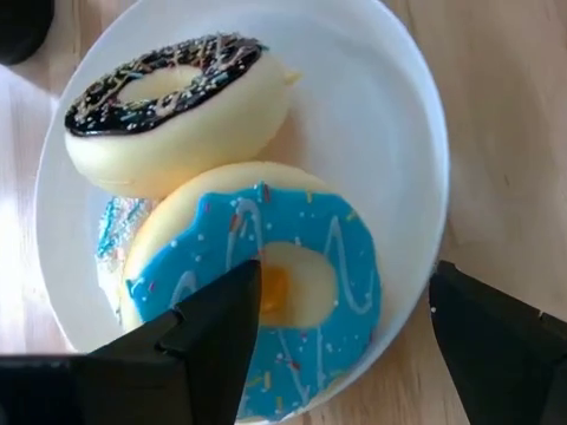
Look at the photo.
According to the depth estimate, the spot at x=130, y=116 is twelve centimetres from the camera.
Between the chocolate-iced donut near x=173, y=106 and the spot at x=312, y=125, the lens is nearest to the chocolate-iced donut near x=173, y=106.
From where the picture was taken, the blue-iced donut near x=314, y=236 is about eleven centimetres away.
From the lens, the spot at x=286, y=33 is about seventeen centimetres away.
